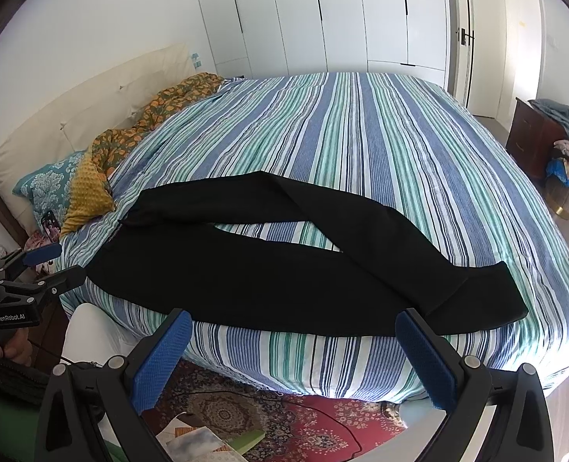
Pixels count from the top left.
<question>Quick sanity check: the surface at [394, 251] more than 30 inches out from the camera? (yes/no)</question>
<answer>no</answer>
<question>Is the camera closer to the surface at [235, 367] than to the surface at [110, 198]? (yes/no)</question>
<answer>yes</answer>
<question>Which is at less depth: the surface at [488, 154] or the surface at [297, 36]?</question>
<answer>the surface at [488, 154]</answer>
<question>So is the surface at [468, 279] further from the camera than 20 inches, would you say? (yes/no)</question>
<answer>no</answer>
